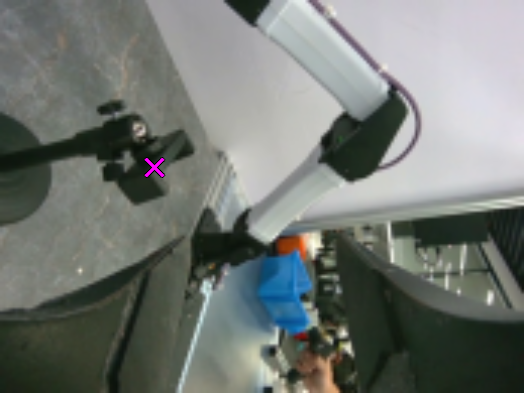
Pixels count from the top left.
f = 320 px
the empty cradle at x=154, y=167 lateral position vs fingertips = Left by 3.2 inches.
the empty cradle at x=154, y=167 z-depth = 9.3 inches.
